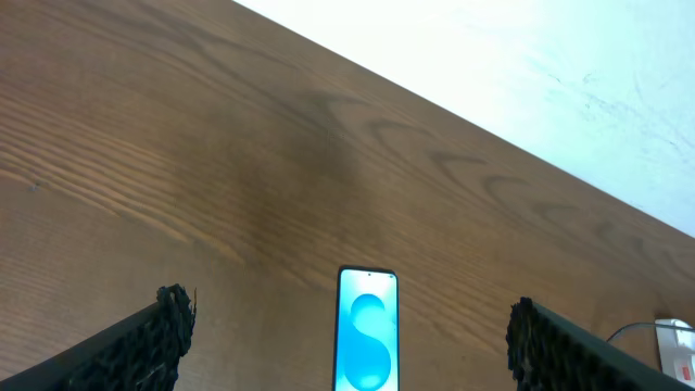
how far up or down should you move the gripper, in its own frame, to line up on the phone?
down 25.2 centimetres
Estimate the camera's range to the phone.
39.0 centimetres
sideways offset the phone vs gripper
right 1.7 centimetres
